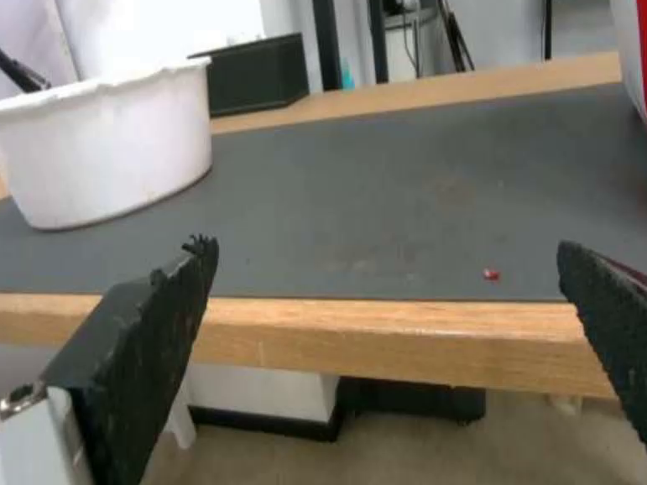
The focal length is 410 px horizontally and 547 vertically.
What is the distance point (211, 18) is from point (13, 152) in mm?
643

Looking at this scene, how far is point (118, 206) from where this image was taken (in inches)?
16.86

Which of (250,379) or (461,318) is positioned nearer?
(461,318)

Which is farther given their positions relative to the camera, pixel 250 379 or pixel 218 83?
pixel 250 379

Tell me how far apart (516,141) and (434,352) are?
248 mm

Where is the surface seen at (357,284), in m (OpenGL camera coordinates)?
(0.023, -0.020, -0.265)

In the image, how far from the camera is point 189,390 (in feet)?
4.595

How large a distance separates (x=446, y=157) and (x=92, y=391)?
373 millimetres

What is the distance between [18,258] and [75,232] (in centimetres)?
5.1

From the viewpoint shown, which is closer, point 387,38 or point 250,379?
point 250,379

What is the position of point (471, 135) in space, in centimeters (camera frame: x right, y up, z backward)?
(16.2, 8.8, -43.8)

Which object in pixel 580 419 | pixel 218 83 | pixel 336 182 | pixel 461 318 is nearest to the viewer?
pixel 461 318

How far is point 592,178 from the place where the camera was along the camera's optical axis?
1.009 ft

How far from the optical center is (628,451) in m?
0.963

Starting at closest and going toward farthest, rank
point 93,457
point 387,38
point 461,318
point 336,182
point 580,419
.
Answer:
1. point 93,457
2. point 461,318
3. point 336,182
4. point 580,419
5. point 387,38

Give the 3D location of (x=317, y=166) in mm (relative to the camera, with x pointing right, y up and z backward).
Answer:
(-5, 63, -455)

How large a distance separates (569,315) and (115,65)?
1150 mm

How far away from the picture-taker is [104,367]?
78 mm

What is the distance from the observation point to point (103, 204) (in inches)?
16.60

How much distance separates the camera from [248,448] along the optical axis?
4.159ft

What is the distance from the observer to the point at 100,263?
36.7 centimetres

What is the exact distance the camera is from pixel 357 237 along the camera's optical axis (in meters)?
0.310

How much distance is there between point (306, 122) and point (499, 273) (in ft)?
1.541
